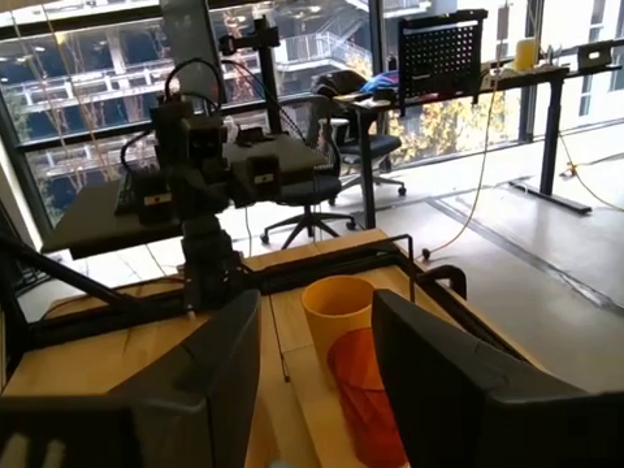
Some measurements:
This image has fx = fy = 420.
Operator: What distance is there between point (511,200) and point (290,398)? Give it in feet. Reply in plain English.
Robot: Measured point to point, point (511,200) and point (290,398) are 11.0 ft apart.
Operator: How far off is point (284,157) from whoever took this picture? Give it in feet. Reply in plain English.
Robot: The camera sees point (284,157) at a depth of 4.1 ft.
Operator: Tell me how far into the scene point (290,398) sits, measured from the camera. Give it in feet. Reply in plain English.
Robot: Looking through the camera, point (290,398) is about 1.9 ft away.
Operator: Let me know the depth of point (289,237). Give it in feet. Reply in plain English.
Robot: Point (289,237) lies at roughly 10.1 ft from the camera.
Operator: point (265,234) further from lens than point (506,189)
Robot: Nope
